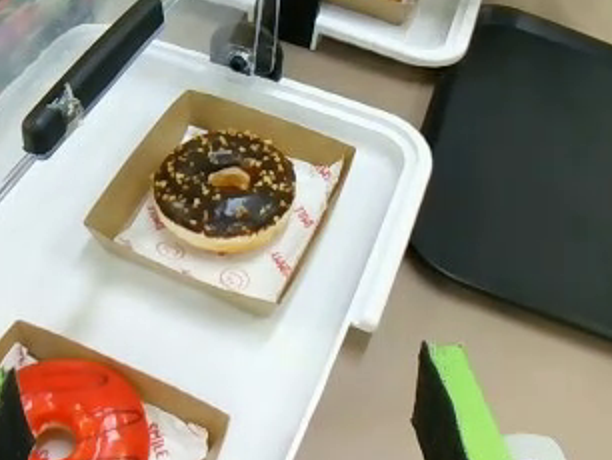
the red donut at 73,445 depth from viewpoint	33.9 centimetres
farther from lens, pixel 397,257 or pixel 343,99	pixel 343,99
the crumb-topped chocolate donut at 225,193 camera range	45.9 centimetres
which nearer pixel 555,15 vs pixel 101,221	pixel 101,221
